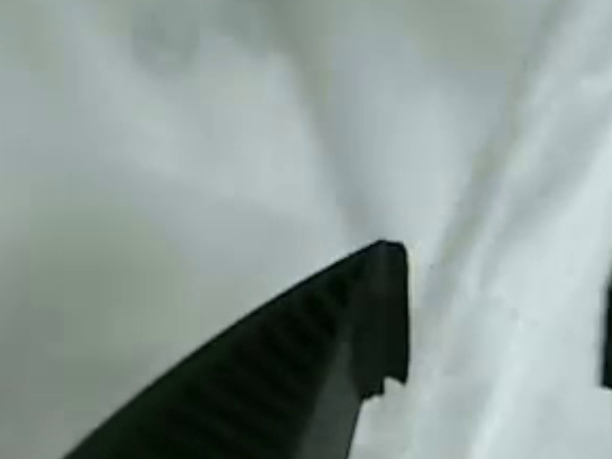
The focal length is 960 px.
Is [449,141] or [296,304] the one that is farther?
[449,141]

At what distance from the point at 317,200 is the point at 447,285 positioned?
31mm

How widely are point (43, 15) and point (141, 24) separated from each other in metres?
0.02

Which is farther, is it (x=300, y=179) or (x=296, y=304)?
(x=300, y=179)

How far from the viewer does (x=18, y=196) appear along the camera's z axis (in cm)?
20.3

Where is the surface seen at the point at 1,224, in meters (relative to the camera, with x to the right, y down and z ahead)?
(-0.060, -0.002, 0.204)

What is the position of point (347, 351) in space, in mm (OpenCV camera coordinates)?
(5, 14, 116)

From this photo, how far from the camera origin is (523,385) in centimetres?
19.6

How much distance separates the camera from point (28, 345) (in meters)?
0.21

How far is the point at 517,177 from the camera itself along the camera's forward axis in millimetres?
190

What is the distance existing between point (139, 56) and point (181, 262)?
0.04 metres

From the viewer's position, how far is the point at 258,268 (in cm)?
19.9

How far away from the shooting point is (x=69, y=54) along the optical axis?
19.7cm

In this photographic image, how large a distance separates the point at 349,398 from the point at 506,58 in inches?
3.70

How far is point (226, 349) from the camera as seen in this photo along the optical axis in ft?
0.37

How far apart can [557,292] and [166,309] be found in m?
0.08

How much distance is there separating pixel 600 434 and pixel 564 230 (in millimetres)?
43

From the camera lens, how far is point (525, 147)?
0.618ft

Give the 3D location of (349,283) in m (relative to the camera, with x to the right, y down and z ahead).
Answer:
(0.006, 0.007, 0.125)

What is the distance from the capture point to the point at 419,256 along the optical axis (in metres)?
0.20
